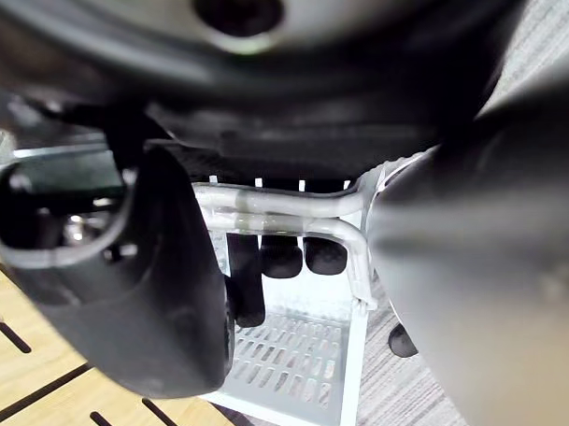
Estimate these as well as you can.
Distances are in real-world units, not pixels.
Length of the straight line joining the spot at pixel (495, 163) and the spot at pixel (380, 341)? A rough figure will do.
73 centimetres.
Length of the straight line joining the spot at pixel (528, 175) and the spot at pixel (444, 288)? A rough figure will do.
3 centimetres.
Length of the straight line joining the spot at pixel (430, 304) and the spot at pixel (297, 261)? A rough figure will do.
5 centimetres.
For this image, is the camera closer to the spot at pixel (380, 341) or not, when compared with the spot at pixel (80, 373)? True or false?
False.
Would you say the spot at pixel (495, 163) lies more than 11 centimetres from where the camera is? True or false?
False.
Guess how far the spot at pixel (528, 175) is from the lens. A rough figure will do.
5 centimetres.
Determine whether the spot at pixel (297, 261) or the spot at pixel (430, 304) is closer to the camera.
The spot at pixel (430, 304).
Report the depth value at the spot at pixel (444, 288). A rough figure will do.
7 centimetres.
